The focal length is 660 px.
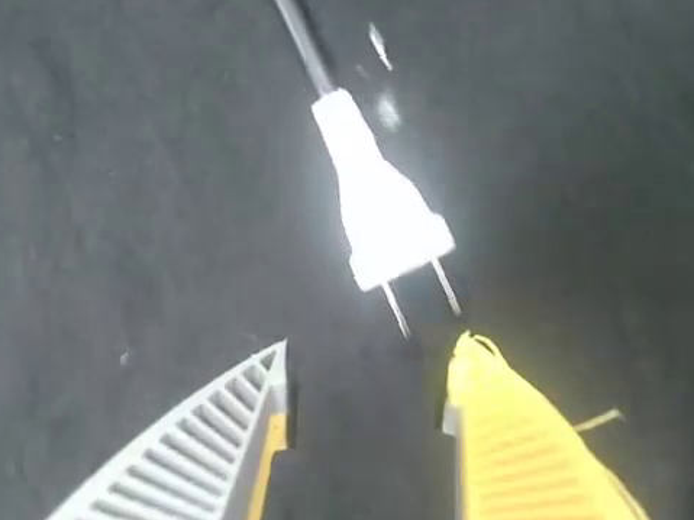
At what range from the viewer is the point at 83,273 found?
0.15 meters

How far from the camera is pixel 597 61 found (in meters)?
0.13

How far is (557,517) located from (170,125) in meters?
0.11

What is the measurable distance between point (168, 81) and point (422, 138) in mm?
54

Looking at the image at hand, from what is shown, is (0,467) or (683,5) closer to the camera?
(683,5)

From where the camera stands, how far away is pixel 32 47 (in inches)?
5.42

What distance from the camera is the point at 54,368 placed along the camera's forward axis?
0.16m

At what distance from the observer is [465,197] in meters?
0.14

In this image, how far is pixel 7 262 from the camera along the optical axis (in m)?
0.15

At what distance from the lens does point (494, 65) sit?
13.1 centimetres

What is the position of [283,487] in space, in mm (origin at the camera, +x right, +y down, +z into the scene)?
(-15, 55, 159)

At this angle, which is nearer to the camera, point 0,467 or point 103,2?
point 103,2

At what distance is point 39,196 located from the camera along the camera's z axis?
0.478 feet

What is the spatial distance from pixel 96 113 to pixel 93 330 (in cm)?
5.1

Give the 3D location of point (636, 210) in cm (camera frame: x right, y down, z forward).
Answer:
(6.0, -1.0, 13.6)

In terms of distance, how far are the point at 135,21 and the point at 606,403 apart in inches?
5.17
